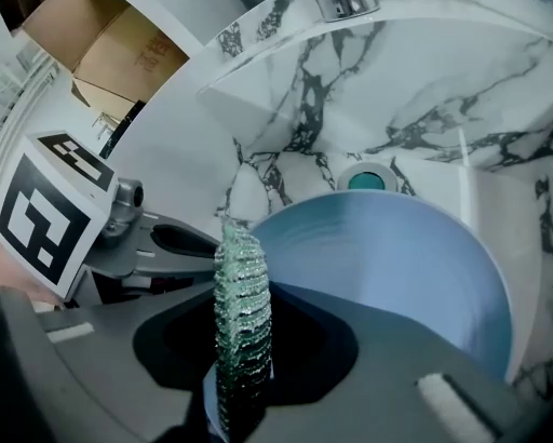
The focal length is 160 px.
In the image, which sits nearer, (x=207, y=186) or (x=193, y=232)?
(x=193, y=232)

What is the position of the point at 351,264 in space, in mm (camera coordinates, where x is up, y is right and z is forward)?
(-36, 62, 132)

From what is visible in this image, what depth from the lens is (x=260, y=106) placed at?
6.08 inches

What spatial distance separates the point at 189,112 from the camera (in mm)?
166

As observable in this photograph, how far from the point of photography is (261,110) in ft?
0.527

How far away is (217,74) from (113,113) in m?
0.816

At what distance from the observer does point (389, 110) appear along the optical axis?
106mm

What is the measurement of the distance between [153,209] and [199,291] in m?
0.150

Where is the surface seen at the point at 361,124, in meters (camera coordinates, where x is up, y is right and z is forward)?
(0.088, 0.083, 0.133)

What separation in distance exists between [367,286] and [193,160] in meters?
0.240

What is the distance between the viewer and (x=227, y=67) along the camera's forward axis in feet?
0.464

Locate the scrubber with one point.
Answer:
[241, 299]

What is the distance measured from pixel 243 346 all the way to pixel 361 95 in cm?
18.7

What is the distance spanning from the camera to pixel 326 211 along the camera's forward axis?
0.141 m

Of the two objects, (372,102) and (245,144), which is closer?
(372,102)

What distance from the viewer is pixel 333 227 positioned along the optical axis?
14.3cm

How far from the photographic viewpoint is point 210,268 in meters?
0.121

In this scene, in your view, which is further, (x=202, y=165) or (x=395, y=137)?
(x=202, y=165)
